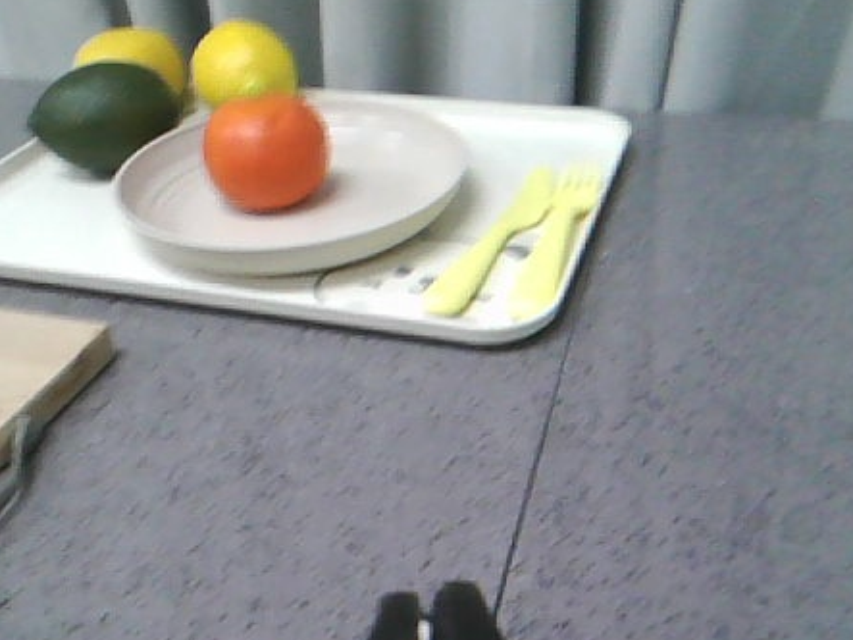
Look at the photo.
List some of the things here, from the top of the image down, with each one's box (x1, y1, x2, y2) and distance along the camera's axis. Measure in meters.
- yellow lemon: [191, 19, 298, 108], 0.614 m
- yellow lemon: [73, 27, 187, 98], 0.646 m
- dark green avocado: [27, 62, 181, 175], 0.568 m
- white plate: [114, 98, 468, 276], 0.601 m
- yellow plastic fork: [508, 168, 601, 320], 0.461 m
- yellow plastic fork: [422, 168, 555, 316], 0.469 m

